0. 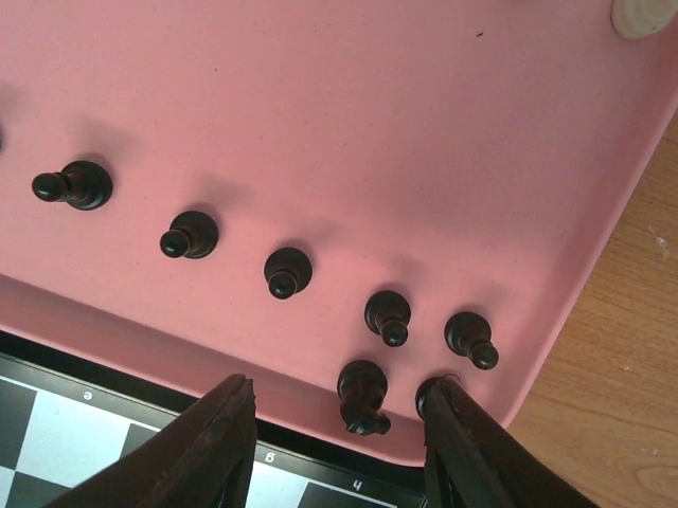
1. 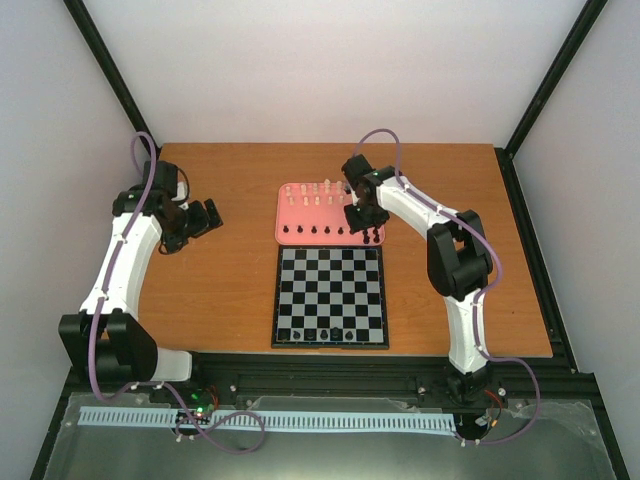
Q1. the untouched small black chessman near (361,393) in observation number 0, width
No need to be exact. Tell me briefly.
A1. Just about 15 mm.

